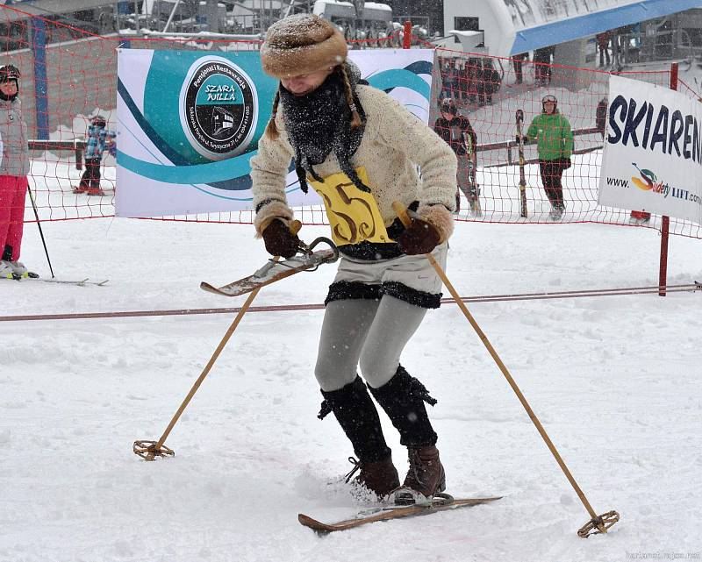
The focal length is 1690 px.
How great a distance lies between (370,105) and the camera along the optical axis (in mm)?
6070

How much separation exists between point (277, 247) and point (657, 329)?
21.4 feet

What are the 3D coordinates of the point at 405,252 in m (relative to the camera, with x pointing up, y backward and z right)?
(0.10, -5.98, 0.19)

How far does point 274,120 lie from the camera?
658 centimetres

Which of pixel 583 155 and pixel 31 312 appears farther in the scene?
pixel 583 155

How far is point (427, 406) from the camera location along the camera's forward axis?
9227 mm

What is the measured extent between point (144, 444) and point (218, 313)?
17.4 feet

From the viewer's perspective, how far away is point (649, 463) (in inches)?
296

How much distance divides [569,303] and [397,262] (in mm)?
7698

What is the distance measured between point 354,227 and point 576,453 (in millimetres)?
2109

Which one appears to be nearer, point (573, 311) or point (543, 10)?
point (573, 311)

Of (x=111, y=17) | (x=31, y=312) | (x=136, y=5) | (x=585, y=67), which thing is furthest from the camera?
(x=585, y=67)

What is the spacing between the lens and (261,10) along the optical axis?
4684 centimetres

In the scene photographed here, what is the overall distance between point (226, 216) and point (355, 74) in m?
19.5

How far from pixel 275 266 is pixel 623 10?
50353 mm

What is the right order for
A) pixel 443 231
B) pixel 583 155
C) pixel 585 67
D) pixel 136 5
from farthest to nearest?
1. pixel 585 67
2. pixel 136 5
3. pixel 583 155
4. pixel 443 231

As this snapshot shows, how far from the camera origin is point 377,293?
21.9 feet

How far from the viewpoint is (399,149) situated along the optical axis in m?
6.13

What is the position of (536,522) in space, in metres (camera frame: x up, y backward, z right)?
(-0.90, -6.30, 0.69)

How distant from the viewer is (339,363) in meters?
6.57

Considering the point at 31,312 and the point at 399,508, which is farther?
the point at 31,312

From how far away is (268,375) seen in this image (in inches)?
402

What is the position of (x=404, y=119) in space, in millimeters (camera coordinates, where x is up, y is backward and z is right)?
(580, -6078, 194)
